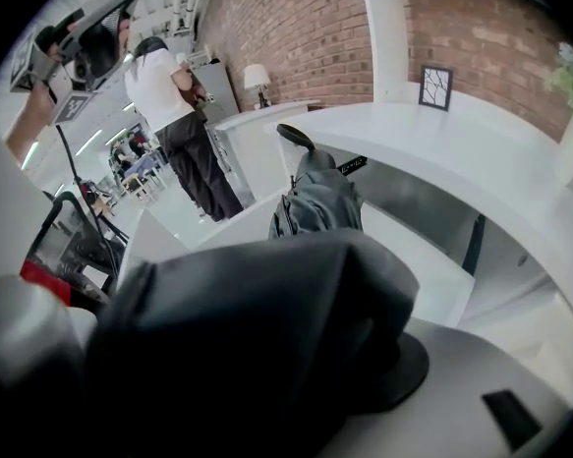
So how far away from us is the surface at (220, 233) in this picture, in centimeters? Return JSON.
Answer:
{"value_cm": 25.7}
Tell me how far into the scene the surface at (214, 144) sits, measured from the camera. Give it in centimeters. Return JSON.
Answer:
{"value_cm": 155.7}
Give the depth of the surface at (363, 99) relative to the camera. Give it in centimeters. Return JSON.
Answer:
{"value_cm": 57.1}
